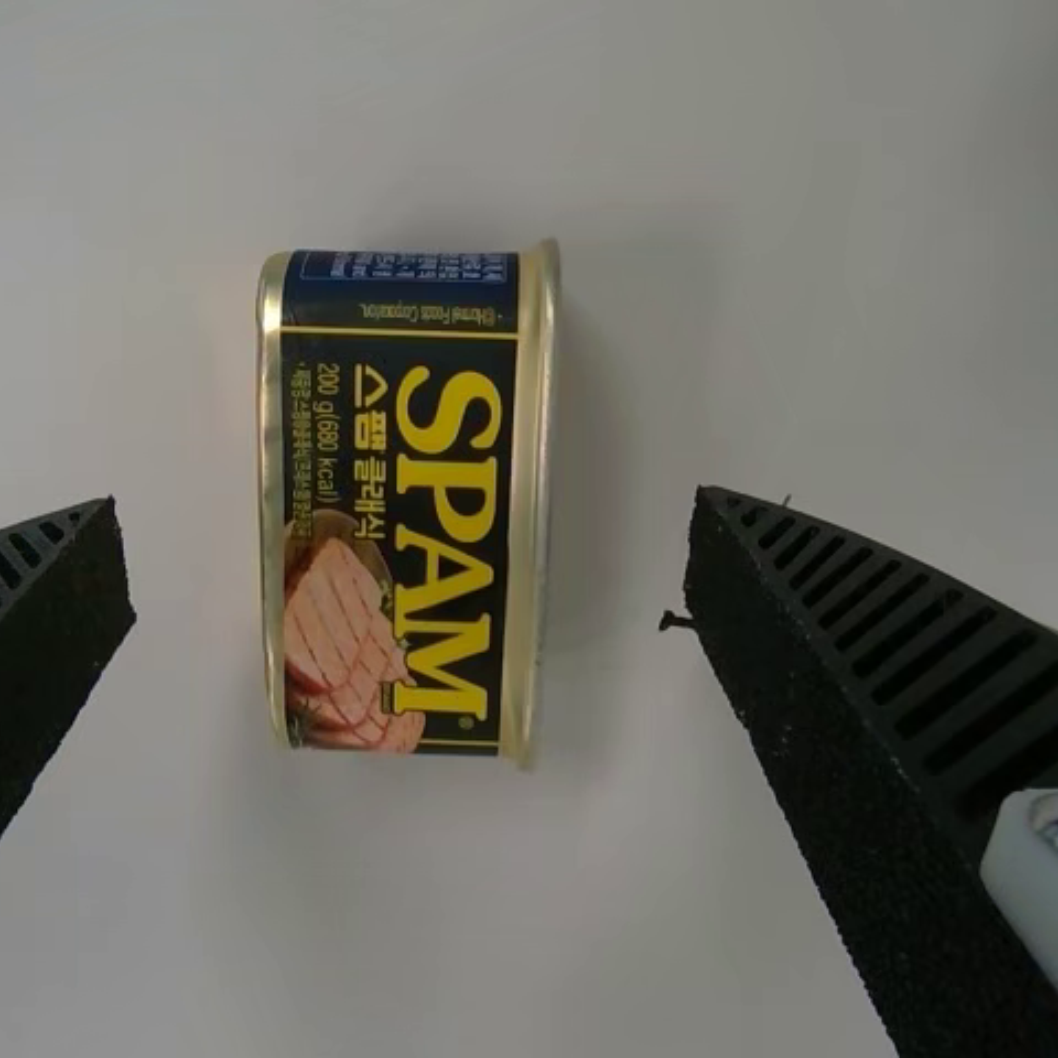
From the image, the width of the can is estimated at 2.0 in.
The estimate for the length of the can is 3.6 in.
